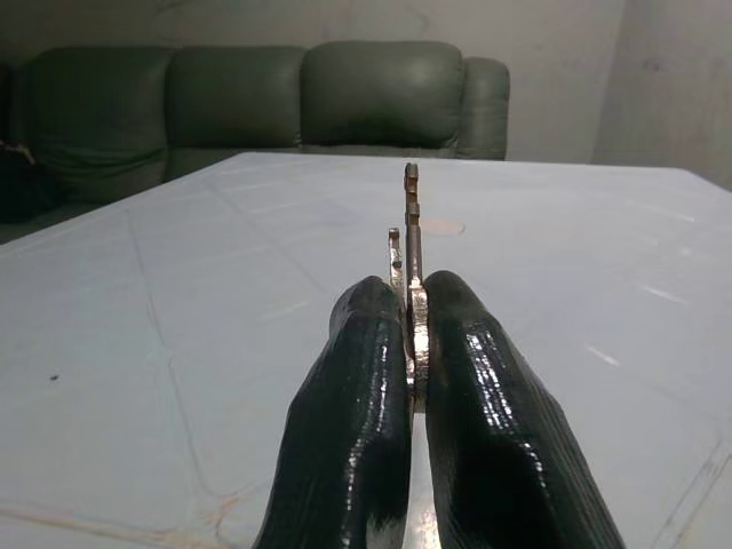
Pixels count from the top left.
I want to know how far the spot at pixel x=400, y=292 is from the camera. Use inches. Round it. 4 in.
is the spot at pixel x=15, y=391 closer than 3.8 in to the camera No.
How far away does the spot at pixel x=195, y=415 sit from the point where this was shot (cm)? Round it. 21 cm.
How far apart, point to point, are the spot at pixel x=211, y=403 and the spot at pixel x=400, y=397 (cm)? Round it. 17 cm.
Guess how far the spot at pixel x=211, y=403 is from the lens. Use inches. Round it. 8 in.
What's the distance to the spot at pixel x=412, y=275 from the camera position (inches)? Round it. 4 in.
